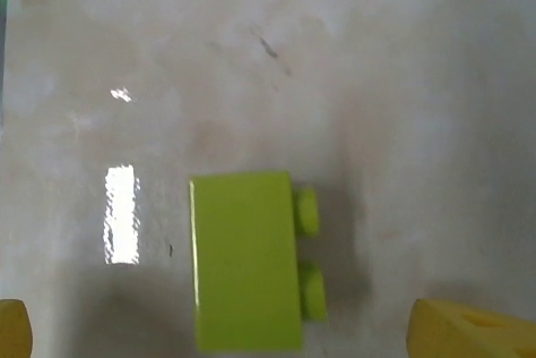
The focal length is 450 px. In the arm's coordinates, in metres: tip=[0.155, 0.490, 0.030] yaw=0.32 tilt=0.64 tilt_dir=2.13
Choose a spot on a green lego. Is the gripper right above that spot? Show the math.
Green lego: pixel (253, 290)
Spot straight below the gripper: (220, 322)
Gap right in the image ~ 0.008 m
Gap up in the image ~ 0.008 m
Image right, in the arm's axes = (cos(yaw), sin(yaw)) = (cos(0.32), sin(0.32)) = (0.949, 0.315)
Image up, in the arm's axes = (-sin(yaw), cos(yaw)) = (-0.315, 0.949)
Move = gap right * image right + gap up * image up = 0.008 * (0.949, 0.315) + 0.008 * (-0.315, 0.949) = (0.005, 0.010) m
Target = tip + move = (0.155, 0.490) + (0.005, 0.010) = (0.160, 0.500) m
Distance to move = sqrt(0.005**2 + 0.010**2) = 0.011 m
Lined up (within 0.02 m)? 0.011 < 0.02, so yes
